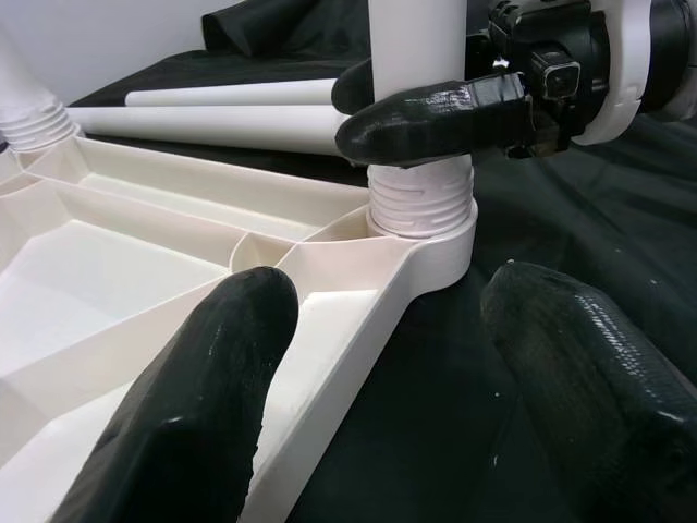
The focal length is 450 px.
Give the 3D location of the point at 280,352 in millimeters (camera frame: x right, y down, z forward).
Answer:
(-15, 19, 92)

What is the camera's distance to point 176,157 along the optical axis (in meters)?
0.28

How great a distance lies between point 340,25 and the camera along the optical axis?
526mm

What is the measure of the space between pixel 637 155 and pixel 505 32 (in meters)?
0.16

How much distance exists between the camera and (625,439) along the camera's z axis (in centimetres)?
5.8

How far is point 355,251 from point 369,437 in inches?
3.11

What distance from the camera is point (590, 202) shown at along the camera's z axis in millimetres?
242

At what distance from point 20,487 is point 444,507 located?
139 millimetres

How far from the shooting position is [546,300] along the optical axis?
0.255 ft

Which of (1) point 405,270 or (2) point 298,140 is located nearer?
(1) point 405,270

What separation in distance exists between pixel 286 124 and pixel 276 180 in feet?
0.23

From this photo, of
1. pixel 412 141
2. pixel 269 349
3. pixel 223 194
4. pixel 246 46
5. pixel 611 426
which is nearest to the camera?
pixel 611 426

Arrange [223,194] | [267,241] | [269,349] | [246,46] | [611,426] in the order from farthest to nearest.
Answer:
[246,46] → [223,194] → [267,241] → [269,349] → [611,426]

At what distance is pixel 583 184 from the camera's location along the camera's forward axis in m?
0.25

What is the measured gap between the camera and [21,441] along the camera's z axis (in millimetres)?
158

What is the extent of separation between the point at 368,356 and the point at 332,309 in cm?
3.3

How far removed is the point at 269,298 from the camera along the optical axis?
8.7 centimetres

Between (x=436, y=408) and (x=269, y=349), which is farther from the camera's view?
(x=436, y=408)

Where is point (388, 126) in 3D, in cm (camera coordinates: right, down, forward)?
(1.2, -4.7, 15.5)

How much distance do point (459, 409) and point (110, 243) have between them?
0.22m

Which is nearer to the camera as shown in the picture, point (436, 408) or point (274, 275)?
point (274, 275)

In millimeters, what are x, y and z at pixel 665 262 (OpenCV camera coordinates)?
(143, 0, 201)

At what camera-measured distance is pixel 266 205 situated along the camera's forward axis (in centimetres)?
26.7
